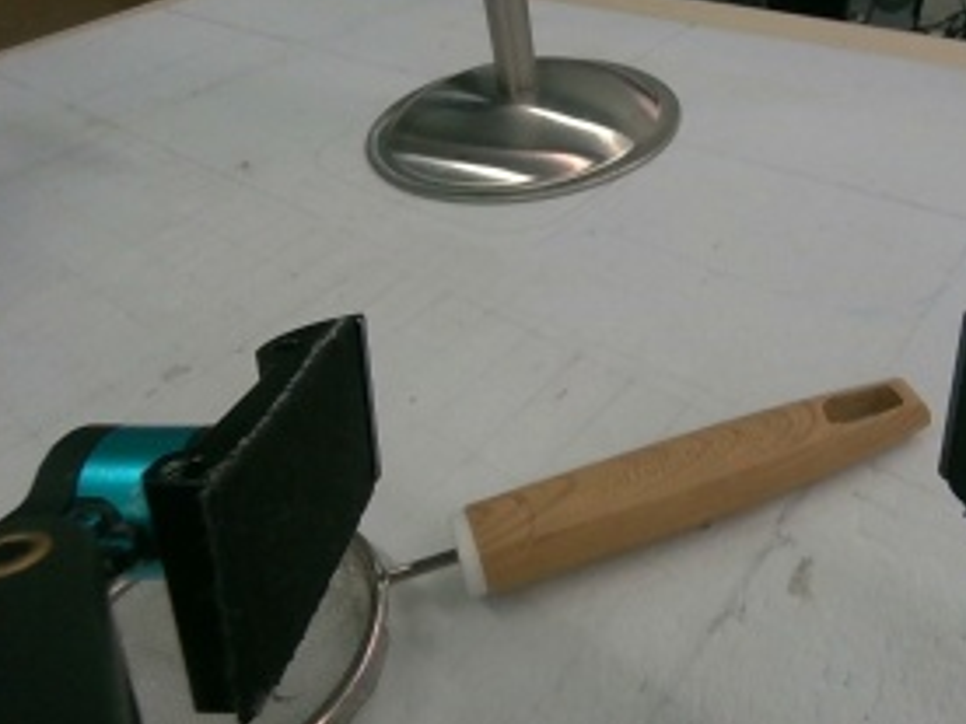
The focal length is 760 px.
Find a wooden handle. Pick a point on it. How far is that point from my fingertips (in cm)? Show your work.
Where the fingertips would meet: at (640, 372), depth ≈ 11.2 cm
Wooden handle: at (659, 491), depth ≈ 17.2 cm
Ahead = object depth − fingertip depth = 17.2 − 11.2 = 6.0 cm
Right of the fingertips ≈ 0.9 cm
Down from the fingertips ≈ 3.0 cm
Total distance = √(ahead² + right² + down²) = √(6.0² + 0.9² + 3.0²) = 6.8 cm
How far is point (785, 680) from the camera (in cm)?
15.4
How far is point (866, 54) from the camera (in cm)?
39.5
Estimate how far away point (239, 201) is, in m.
0.332
